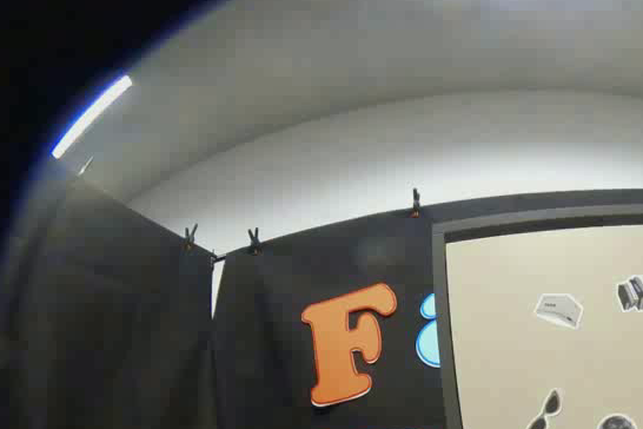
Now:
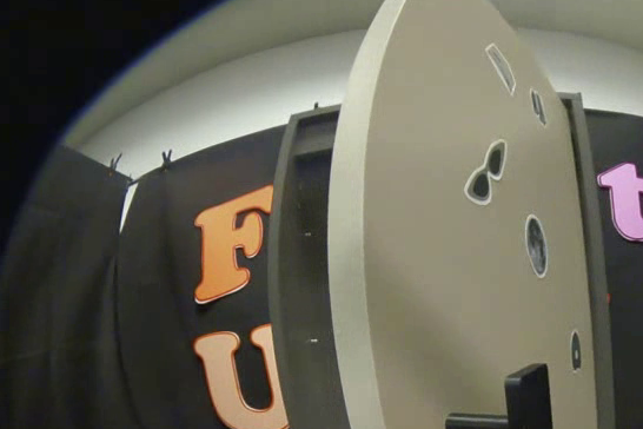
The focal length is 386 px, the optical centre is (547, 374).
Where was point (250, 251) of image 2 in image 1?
[369, 356]
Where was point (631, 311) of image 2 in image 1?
out of view
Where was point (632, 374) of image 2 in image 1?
out of view
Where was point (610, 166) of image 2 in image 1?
out of view
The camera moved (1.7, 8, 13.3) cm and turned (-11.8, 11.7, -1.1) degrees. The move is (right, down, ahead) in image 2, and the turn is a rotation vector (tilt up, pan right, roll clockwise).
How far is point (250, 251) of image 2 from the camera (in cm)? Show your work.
Same point in image 1: (369, 356)
Lens distortion: too large to triangulate
Estimated depth: about 66.7 cm
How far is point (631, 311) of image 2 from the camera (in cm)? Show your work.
Same point in image 1: out of view, so can't triangulate
Estimated depth: about 104.9 cm
